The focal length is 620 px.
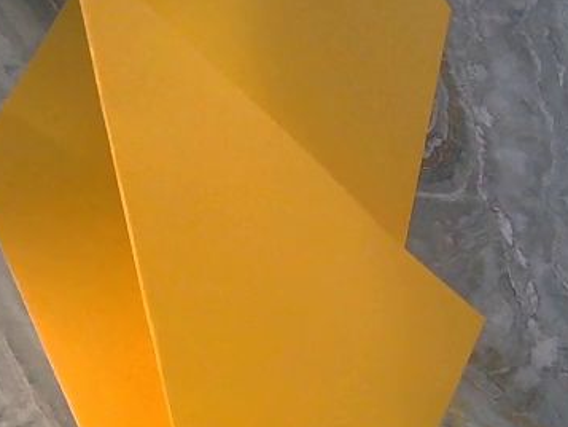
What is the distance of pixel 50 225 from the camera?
5.02 inches

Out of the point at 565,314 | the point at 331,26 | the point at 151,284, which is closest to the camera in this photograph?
the point at 151,284

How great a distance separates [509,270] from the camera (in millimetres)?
155

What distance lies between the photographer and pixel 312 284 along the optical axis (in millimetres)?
104

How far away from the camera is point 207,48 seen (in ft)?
0.34

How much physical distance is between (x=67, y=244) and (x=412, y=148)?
0.08 metres

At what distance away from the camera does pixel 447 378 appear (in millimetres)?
125

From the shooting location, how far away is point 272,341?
0.314ft

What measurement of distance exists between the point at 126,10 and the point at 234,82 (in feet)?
0.07

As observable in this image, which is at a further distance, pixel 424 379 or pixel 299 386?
pixel 424 379

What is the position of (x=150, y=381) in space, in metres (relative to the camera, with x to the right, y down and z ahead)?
(-0.026, 0.032, 0.116)

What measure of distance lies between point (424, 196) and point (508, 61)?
0.06 meters

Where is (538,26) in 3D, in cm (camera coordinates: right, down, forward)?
(7.7, -5.6, 20.0)

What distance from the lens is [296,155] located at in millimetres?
109

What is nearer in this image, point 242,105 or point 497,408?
point 242,105

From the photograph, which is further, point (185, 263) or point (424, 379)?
point (424, 379)

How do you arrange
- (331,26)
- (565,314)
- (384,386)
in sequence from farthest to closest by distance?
(565,314) → (331,26) → (384,386)

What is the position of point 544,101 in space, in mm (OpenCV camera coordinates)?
(74, -32, 185)

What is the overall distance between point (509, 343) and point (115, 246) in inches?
3.63

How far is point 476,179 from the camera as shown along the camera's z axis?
16.6 centimetres

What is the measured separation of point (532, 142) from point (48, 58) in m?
0.13

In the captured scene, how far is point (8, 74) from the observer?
0.14 meters

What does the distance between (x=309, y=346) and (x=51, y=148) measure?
0.07 m
